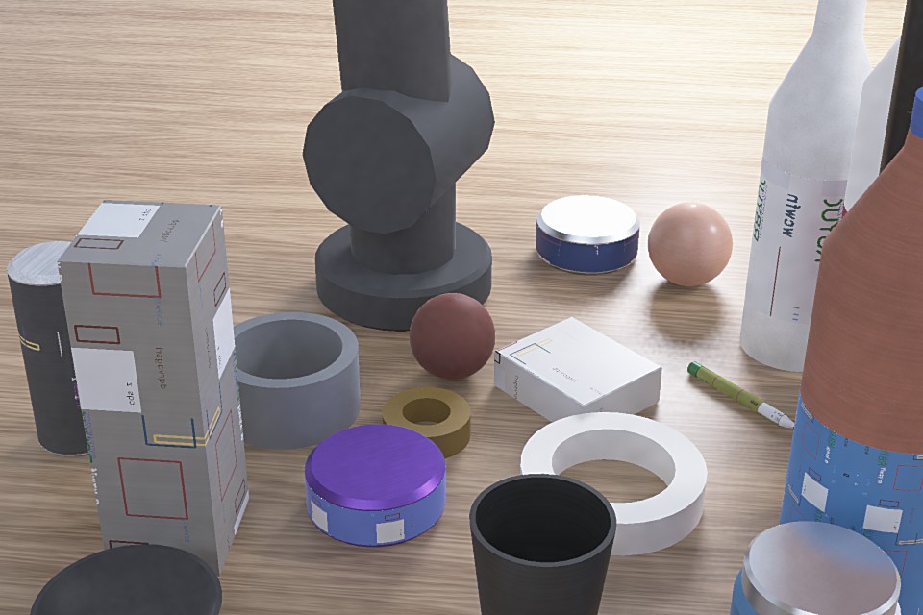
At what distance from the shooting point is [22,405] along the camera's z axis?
0.923m

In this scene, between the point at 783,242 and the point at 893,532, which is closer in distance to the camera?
the point at 893,532

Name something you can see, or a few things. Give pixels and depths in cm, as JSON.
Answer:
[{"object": "pen", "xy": [739, 395], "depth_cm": 92.3}]

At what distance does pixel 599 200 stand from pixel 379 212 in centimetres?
23.7

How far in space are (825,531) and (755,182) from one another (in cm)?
67.3

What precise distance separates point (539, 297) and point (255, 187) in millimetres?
322

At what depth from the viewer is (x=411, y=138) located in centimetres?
93.3

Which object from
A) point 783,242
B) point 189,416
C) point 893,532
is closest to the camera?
point 893,532

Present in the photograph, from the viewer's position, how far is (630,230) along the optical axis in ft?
3.559

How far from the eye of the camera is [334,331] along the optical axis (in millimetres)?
917

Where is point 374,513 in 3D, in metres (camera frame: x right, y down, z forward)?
(-0.050, 0.119, 0.777)

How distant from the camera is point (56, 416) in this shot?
0.851 metres

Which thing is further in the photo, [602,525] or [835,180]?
[835,180]

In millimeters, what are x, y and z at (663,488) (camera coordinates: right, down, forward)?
(127, 114, 845)

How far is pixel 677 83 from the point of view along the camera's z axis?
1.474 meters

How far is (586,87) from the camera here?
57.47 inches

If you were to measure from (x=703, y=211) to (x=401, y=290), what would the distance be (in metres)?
0.245

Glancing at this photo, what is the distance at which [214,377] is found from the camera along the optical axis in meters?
0.738
